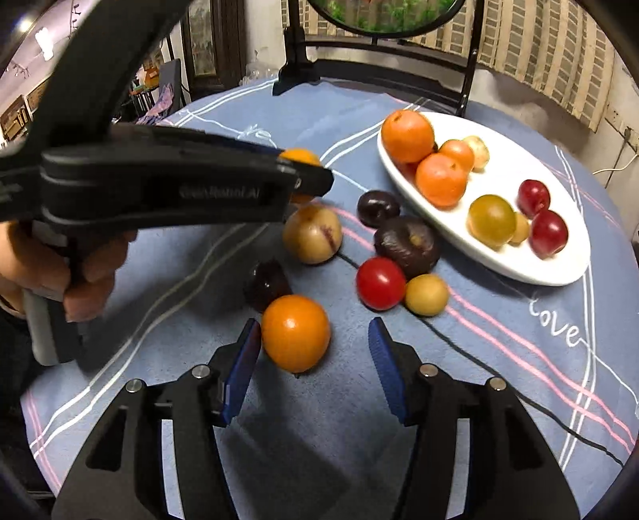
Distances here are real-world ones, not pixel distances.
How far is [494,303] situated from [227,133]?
349 mm

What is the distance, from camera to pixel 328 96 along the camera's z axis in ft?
1.149

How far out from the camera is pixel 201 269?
0.163 m

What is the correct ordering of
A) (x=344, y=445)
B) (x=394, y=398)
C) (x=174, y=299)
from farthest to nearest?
(x=174, y=299) → (x=344, y=445) → (x=394, y=398)

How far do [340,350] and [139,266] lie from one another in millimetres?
171

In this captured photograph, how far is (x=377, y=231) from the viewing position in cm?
15.3

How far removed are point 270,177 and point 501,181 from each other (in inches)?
10.68

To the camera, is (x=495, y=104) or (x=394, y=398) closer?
(x=394, y=398)

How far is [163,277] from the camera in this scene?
0.159 metres

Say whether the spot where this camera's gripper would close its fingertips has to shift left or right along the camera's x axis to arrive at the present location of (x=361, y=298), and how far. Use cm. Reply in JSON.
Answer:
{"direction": "right", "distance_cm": 2.5}

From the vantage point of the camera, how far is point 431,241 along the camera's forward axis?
14.6cm

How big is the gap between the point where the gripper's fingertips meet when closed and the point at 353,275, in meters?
0.045

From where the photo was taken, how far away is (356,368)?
12.4 centimetres

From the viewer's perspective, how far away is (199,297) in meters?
0.150

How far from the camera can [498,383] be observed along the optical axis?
60 millimetres

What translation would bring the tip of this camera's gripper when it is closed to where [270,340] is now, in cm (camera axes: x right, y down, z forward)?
(-2.3, 0.0, -2.1)

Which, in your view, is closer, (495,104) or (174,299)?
(174,299)

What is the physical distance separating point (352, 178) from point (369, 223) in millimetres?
60

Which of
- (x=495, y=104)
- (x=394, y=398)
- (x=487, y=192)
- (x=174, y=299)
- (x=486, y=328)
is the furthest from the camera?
(x=495, y=104)

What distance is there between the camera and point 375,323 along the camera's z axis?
0.364 ft

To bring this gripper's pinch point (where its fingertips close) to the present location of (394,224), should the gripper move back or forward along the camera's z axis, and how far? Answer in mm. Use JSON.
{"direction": "forward", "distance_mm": 23}

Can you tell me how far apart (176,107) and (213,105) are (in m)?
1.594

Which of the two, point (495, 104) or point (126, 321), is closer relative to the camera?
point (126, 321)

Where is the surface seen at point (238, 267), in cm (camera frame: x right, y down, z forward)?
(-5.4, 0.4, 16.3)

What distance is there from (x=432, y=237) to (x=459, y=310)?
5.1 centimetres

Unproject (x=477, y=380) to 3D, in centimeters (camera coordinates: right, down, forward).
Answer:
(9.4, 7.0, 10.8)

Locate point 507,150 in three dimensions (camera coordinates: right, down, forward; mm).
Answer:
(251, -146, 225)
